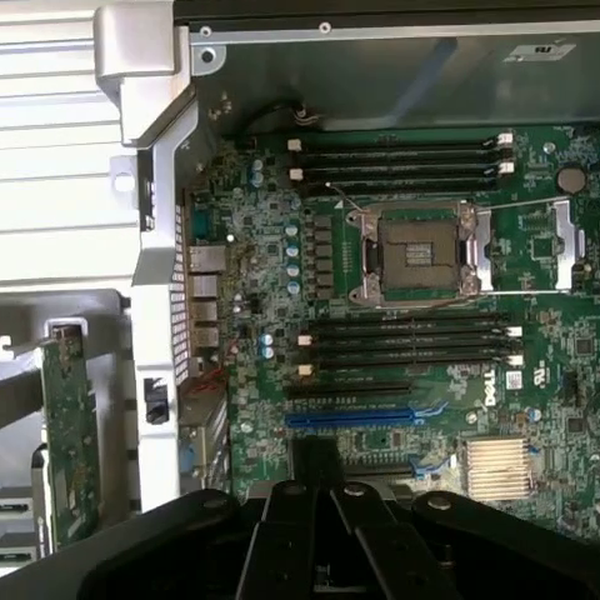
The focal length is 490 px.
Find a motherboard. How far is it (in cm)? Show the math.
Location: (403, 290)
Edges: (399, 131), (402, 485)
Apparent size = √((402 − 399)² + (485 − 131)²) = 354 px
True size ≈ 25.8 cm
Distance = focal length × true size / apparent size = 490 × 25.8 / 354 = 35.7 cm
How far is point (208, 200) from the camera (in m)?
0.354
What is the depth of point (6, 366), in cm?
37.1
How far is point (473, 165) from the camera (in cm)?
35.4
